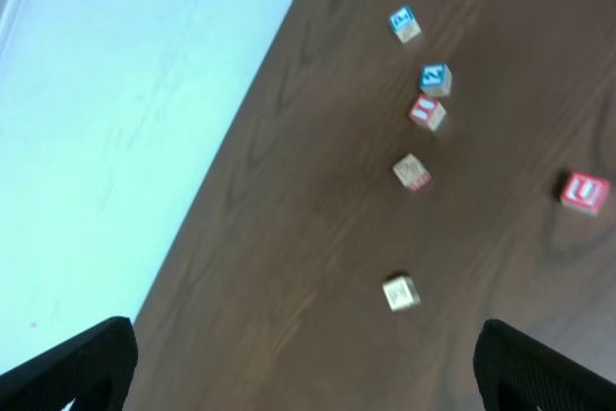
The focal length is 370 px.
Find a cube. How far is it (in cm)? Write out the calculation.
Location: (414, 176)
Opposite edges: (401, 160), (421, 186)
Size in the image = √((421 − 401)² + (186 − 160)²) = 33 px
Actual size ≈ 4.2 cm
Distance from the camera = focal length × actual size / size in the image = 370 × 4.2 / 33 = 47.1 cm
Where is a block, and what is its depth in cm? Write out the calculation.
Location: (586, 188)
Opposite edges: (578, 210), (590, 175)
Size in the image = √((590 − 578)² + (210 − 175)²) = 37 px
Actual size ≈ 3.5 cm
Distance from the camera = focal length × actual size / size in the image = 370 × 3.5 / 37 = 35.0 cm
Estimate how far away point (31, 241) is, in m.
0.636
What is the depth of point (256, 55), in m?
0.709
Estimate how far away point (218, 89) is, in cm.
70.0
